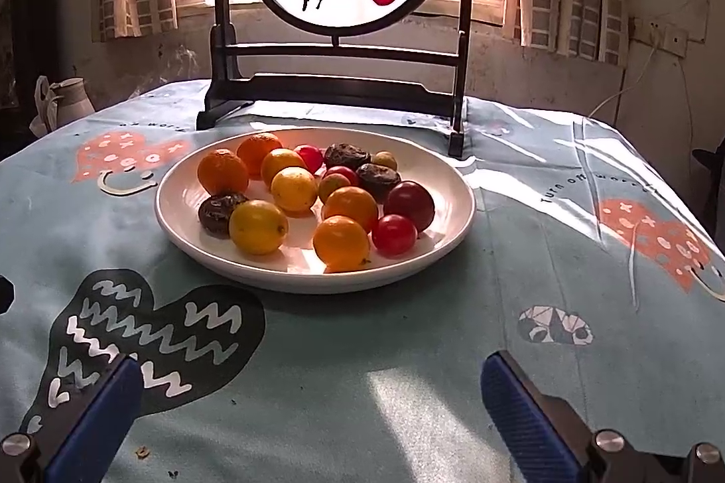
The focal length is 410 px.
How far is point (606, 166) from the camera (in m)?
0.402
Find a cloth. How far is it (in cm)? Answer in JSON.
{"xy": [333, 468], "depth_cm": 15.7}
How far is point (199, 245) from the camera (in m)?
0.288
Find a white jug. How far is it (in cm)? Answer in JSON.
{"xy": [64, 102], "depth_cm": 93.9}
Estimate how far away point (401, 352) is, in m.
0.211
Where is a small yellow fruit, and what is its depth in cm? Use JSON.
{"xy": [255, 225], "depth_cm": 26.4}
